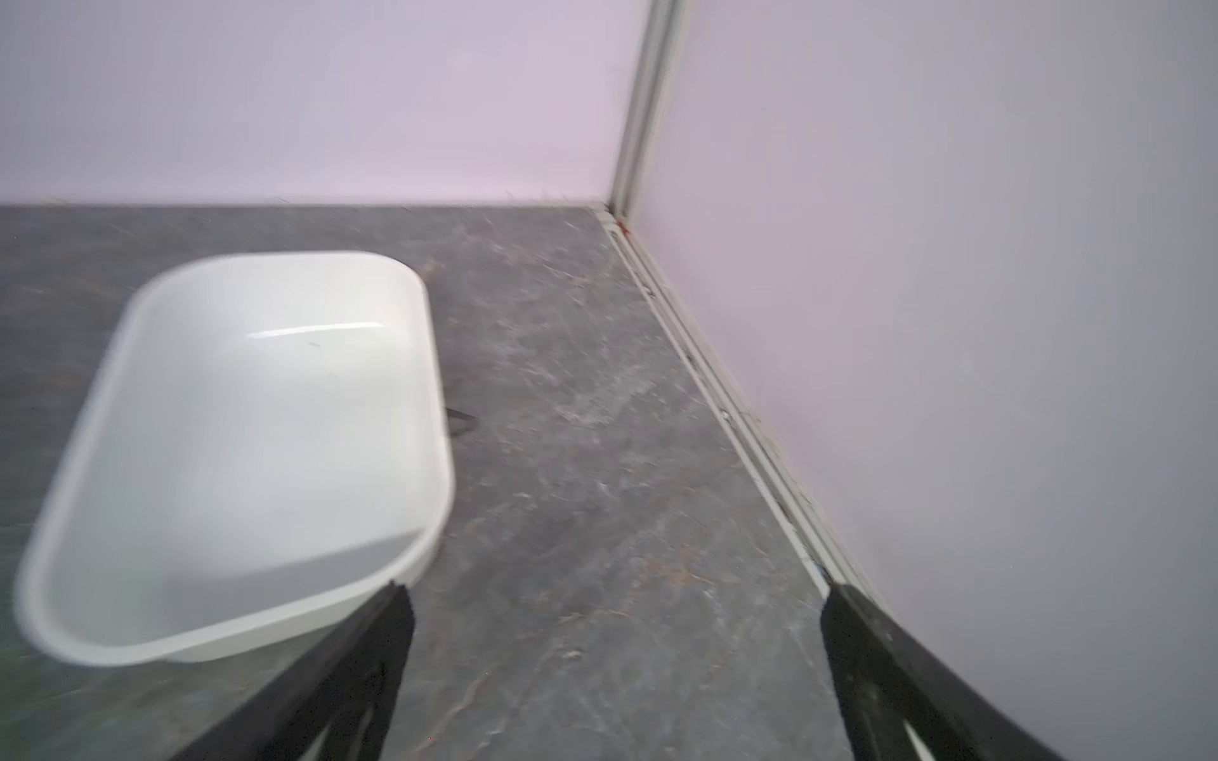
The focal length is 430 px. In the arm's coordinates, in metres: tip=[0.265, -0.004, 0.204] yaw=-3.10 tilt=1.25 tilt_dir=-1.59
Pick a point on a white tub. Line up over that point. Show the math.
White tub: pixel (251, 489)
Where the gripper would land: (546, 730)
Error right in the image ≈ -0.192 m
Error up in the image ≈ 0.105 m
Image right, in the arm's axes = (cos(yaw), sin(yaw)) = (cos(-3.10), sin(-3.10)) = (-0.999, -0.042)
Image up, in the arm's axes = (-sin(yaw), cos(yaw)) = (0.042, -0.999)
Move = error right × image right + error up × image up = -0.192 × (-0.999, -0.042) + 0.105 × (0.042, -0.999) = (0.196, -0.097) m
Target = tip + move = (0.265, -0.004) + (0.196, -0.097) = (0.461, -0.101) m
Length of the move = √(0.196² + (-0.097)²) = 0.219 m
Lined up before the move (within 0.02 m)? 0.219 ≥ 0.02, so no
